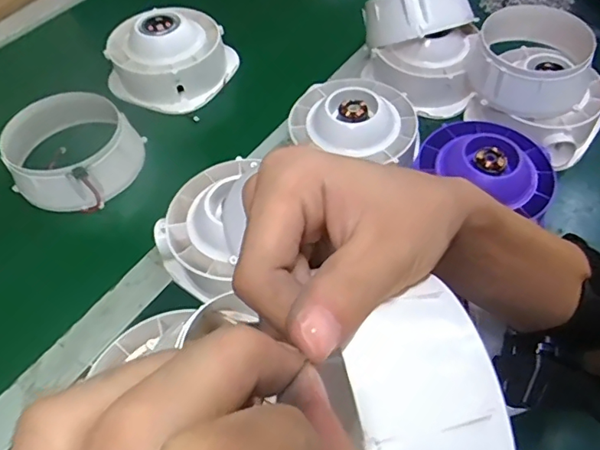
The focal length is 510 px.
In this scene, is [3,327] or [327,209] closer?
[327,209]

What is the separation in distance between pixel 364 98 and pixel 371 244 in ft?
1.192

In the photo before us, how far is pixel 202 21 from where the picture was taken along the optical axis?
2.113 feet

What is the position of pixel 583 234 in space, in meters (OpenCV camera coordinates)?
(0.278, 0.010, 0.471)

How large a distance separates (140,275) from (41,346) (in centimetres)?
84.0

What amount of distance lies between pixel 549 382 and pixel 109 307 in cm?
35.5

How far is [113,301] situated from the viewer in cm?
46.6

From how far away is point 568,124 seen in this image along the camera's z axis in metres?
0.481

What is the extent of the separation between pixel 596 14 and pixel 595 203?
0.315 metres

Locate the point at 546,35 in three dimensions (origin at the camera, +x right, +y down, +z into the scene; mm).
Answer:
(272, -209, 533)

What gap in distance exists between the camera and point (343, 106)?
50.6cm

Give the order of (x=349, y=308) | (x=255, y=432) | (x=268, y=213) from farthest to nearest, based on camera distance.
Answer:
(x=268, y=213) → (x=349, y=308) → (x=255, y=432)

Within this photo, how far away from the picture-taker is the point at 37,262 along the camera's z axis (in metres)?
1.190

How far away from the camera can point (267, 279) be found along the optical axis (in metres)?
0.163

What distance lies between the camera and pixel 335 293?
148 millimetres

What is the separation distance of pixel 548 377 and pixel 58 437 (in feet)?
0.878

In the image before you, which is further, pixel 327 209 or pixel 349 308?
pixel 327 209

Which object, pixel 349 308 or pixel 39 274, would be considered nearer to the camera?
pixel 349 308

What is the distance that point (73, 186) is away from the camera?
20.71 inches

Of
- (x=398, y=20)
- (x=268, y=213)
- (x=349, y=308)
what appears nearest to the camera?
(x=349, y=308)

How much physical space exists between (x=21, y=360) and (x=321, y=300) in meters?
1.203

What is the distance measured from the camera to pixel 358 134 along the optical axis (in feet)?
1.600

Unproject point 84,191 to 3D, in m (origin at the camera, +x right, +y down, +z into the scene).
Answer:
(-0.208, -0.033, 0.532)
